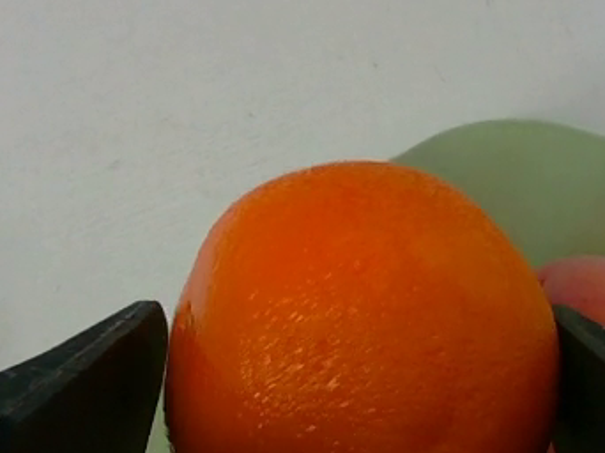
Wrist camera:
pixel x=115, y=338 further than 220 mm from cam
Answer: no
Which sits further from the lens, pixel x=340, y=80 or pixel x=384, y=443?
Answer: pixel x=340, y=80
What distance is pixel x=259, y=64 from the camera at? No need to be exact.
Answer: around 316 mm
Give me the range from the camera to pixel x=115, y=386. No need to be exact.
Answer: around 123 mm
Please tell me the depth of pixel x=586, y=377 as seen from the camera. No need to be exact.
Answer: around 114 mm
